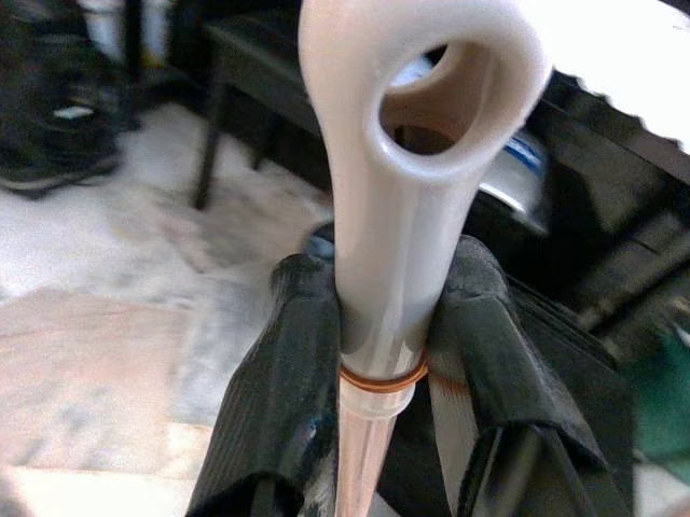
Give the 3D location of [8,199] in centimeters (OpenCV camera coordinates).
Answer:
(-69.9, -11.3, 88.0)

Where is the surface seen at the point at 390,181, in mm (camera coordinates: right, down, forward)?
(6, -10, 62)

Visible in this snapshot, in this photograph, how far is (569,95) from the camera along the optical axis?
0.657 meters

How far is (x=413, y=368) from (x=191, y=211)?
1.033m

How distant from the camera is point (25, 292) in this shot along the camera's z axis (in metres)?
0.783

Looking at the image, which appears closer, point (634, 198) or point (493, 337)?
point (493, 337)

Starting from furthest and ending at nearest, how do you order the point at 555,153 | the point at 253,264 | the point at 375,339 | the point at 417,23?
the point at 253,264
the point at 555,153
the point at 375,339
the point at 417,23

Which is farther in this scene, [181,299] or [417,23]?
[181,299]

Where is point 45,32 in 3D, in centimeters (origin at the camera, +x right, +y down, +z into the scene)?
(-54.0, -39.6, 76.7)

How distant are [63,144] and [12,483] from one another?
0.603m

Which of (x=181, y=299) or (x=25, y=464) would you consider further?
(x=181, y=299)

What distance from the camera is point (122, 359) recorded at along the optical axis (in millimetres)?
768

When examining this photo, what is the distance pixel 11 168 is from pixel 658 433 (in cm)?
150.7

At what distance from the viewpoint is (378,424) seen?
11.6 cm

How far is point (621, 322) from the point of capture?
36.87 inches

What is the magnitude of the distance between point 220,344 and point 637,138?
799 millimetres

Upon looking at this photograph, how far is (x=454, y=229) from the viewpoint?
0.070m

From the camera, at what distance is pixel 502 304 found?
0.073m

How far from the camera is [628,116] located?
2.115 ft

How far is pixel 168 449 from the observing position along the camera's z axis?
697 mm

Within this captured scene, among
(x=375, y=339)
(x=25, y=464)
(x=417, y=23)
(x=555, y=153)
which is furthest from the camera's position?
(x=555, y=153)

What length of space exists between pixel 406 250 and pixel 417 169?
0.014 metres

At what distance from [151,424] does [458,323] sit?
2.550 ft
